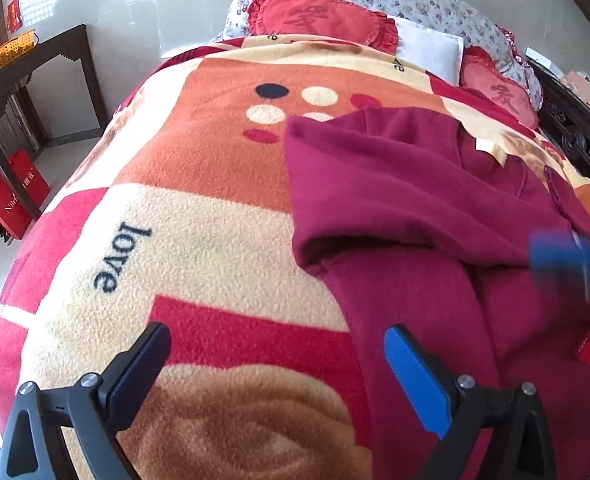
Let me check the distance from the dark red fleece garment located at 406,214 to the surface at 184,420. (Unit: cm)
17.0 cm.
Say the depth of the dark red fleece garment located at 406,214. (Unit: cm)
14.8 cm.
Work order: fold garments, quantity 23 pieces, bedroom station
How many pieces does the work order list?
23 pieces
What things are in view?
A bed with a colorful blanket, a maroon garment, several pillows, a red bag, dark furniture and black gripper jaws with blue pads.
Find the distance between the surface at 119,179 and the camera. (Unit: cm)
17.8 cm.
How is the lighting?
Bright and fairly even
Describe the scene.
A maroon garment lies partly folded on a bed covered with a colorful patterned blanket. Red and white pillows sit at the far end, and dark gripper jaws reach in from the bottom of the view. A dark piece of furniture and a red bag stand on the shiny floor to the left.
